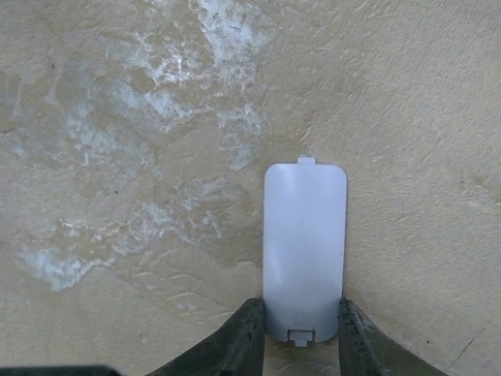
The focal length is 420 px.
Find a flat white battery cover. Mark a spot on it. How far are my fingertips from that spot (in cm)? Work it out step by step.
Where the fingertips would meet: pixel (302, 310), depth ≈ 14.8 cm
Flat white battery cover: pixel (303, 240), depth ≈ 14.3 cm
Ahead = object depth − fingertip depth = 14.3 − 14.8 = -0.5 cm
Right of the fingertips ≈ 0.0 cm
Down from the fingertips ≈ -2.5 cm
Total distance = √(ahead² + right² + down²) = √((-0.5)² + 0.0² + (-2.5)²) = 2.5 cm
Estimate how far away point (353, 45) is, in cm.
13.4
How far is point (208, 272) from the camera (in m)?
0.150
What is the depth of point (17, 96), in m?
0.138
